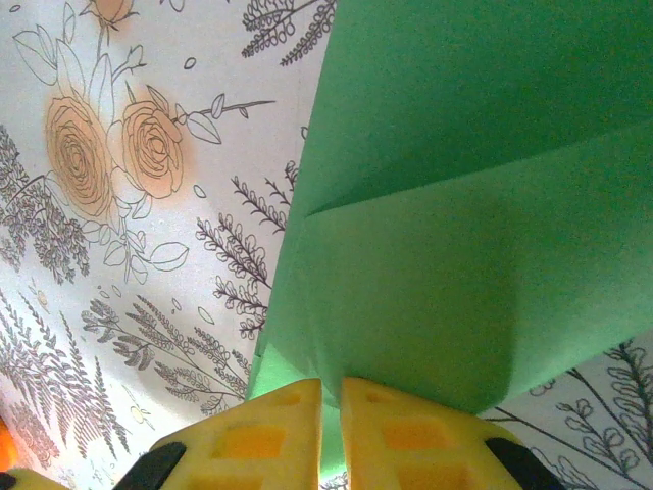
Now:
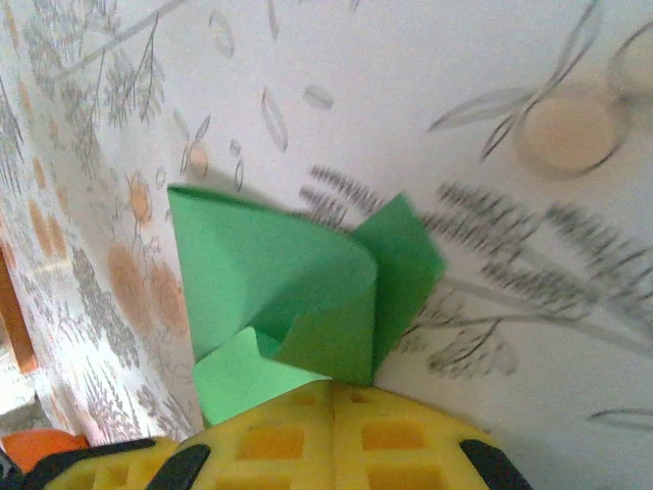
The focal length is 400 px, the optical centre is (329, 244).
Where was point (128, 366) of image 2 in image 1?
[68, 280]
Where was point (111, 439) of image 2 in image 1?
[34, 395]
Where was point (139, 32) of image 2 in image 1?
out of view
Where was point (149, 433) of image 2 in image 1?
[98, 367]
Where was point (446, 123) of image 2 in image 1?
out of view
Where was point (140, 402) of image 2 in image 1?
[86, 327]
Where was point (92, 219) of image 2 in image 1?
[17, 63]
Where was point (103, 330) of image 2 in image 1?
[29, 238]
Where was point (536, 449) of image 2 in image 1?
out of view
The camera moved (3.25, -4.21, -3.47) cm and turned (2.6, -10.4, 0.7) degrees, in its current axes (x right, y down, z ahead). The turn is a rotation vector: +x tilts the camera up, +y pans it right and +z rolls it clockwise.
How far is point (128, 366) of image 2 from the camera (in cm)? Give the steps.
Match in image 1: (68, 280)
Lens distortion: small
Without the rotation = (68, 280) rotated by (-2.6, 10.4, -0.7) degrees = (161, 297)
Shift in y = 297 - 366 = -69 px
Pixels from centre = 297 - 244 = 53 px
Depth = (focal length × move down - pixels from centre × move ahead) / shift = (400 × (-4.21) - 53 × (-3.47)) / (-69) = (-1684 - (-183.91)) / (-69) = -1500.09 / (-69) = 21.7 cm
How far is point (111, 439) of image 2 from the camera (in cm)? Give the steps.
Match in image 1: (34, 395)
Lens distortion: small
Without the rotation = (34, 395) rotated by (-2.6, 10.4, -0.7) degrees = (132, 402)
Shift in y = 402 - 439 = -37 px
Pixels from centre = 402 - 244 = 158 px
Depth = (focal length × move down - pixels from centre × move ahead) / shift = (400 × (-4.21) - 158 × (-3.47)) / (-37) = (-1684 - (-548.26)) / (-37) = -1135.74 / (-37) = 30.7 cm
